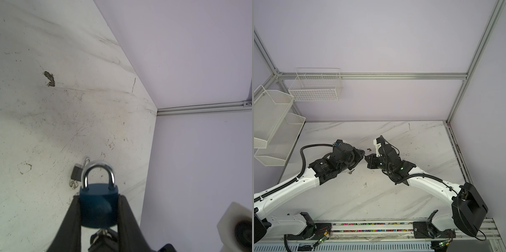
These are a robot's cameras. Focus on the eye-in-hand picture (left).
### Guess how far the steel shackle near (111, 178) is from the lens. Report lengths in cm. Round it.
About 9 cm from the camera.

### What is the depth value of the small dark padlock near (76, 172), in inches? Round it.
It's 13 in away.

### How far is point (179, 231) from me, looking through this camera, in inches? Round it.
Estimated at 25 in.

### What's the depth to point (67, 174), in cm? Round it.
31 cm.

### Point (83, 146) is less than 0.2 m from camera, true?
no

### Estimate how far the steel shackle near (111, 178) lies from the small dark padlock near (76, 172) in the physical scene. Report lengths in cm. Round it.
They're about 26 cm apart.

